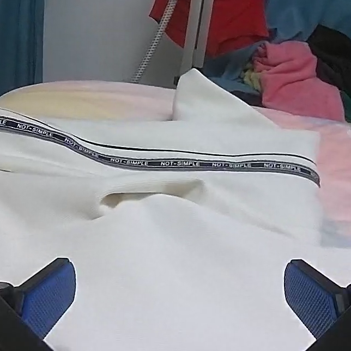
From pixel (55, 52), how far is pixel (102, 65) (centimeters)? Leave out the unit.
24.5
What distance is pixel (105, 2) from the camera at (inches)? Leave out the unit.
67.0
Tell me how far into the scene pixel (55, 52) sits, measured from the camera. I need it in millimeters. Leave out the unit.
1826
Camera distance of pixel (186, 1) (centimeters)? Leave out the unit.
134.1
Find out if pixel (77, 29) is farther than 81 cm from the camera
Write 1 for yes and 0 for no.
1
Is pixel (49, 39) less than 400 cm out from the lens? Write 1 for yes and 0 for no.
1
